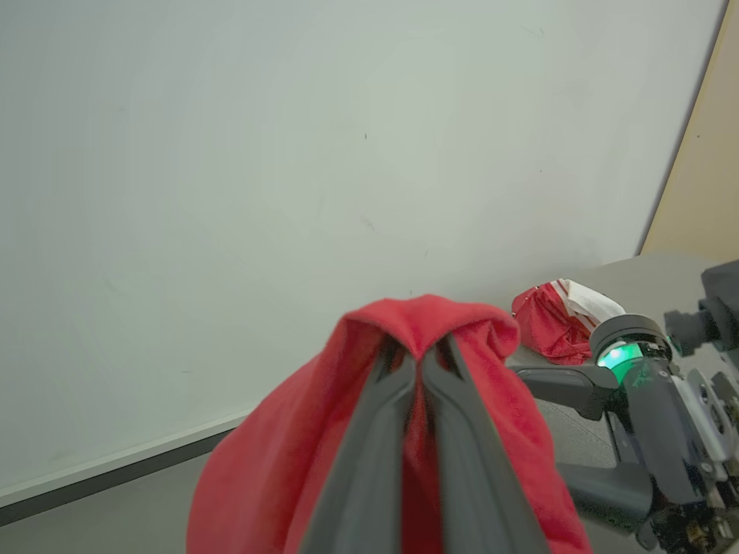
What's the camera's distance to pixel column 279, row 197? [cm]
Answer:
65.4
How much distance separates the camera from pixel column 708, row 145? [cm]
Answer:
105.7
How far is pixel column 18, row 245 located from pixel column 353, row 66? [cm]
Answer:
53.8
Is pixel column 342, row 341 or pixel column 18, row 245 the nearer one?
Answer:
pixel column 342, row 341
Say which is more distant from the camera: pixel column 603, row 254 or pixel column 353, row 66.
Answer:
pixel column 603, row 254
What depth does the camera see pixel column 457, row 108 at? [cm]
Answer:
77.9
Estimate how far pixel column 708, row 145 lies from pixel column 457, row 108 in the physical scene. [cm]
Answer:
92.4
